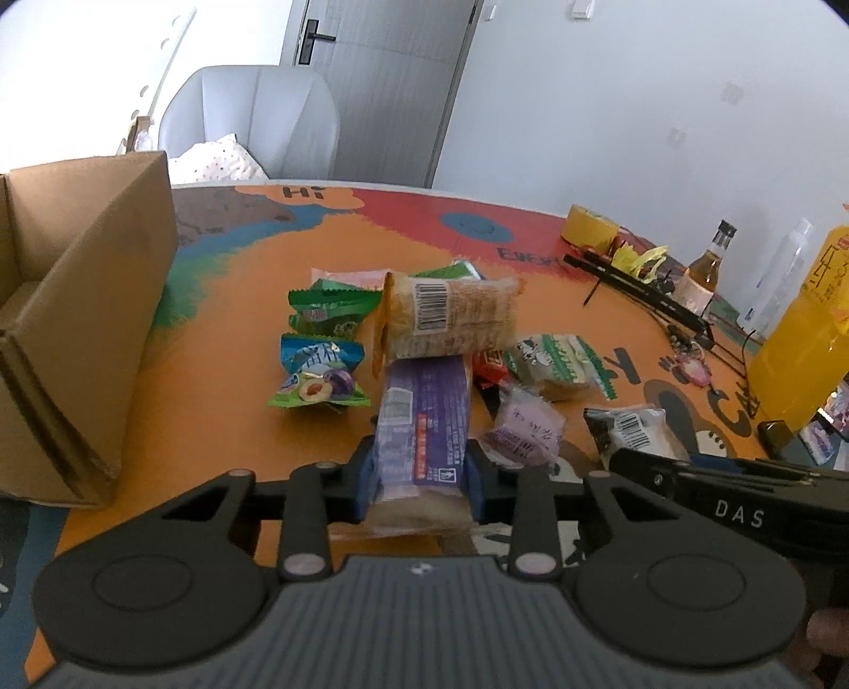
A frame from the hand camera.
Query: Would turning the camera left swing it away from or toward the grey chair located at (250, 122)?
Result: toward
Query: In the camera image, which way does the gripper travel when it goes straight from the grey chair located at (250, 122) over to the barcode located at (432, 307): right or left?
Result: right
Query: Would it be a mistake to say the barcode located at (432, 307) is farther from the camera than the grey chair located at (250, 122)?
Result: yes
